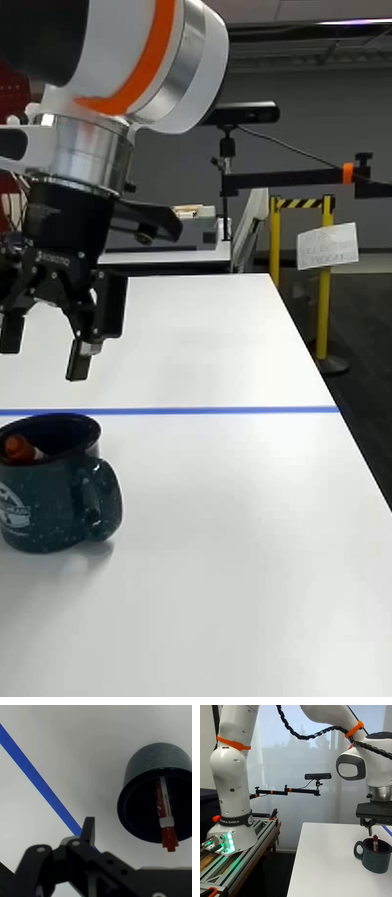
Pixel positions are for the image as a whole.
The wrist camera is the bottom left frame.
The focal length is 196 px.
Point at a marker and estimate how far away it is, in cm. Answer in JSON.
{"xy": [165, 814], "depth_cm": 22.5}
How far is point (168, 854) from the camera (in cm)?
37.8
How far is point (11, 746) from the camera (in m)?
0.294
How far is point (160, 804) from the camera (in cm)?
22.9
